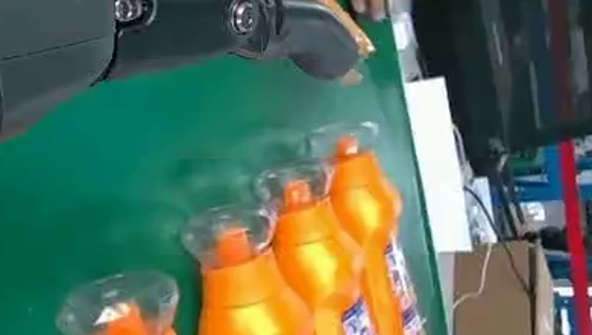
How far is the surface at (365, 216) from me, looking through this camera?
roughly 60.3 centimeters
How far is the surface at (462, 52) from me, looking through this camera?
roughly 107.1 centimeters
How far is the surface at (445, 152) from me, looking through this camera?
roughly 99.7 centimeters
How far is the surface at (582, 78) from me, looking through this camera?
roughly 176.4 centimeters
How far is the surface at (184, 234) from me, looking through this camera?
roughly 43.1 centimeters
